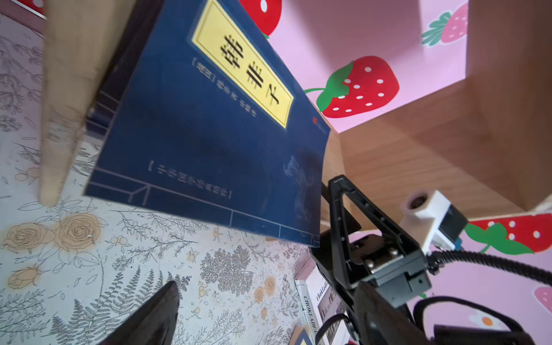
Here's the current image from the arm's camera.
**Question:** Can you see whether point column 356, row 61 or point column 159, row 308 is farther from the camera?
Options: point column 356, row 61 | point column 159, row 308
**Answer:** point column 356, row 61

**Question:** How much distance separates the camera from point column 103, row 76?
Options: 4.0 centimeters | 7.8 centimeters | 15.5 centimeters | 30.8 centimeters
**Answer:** 7.8 centimeters

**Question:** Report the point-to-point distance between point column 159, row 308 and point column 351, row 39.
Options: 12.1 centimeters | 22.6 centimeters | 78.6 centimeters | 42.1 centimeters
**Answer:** 42.1 centimeters

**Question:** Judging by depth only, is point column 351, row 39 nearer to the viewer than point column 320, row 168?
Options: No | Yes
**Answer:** No

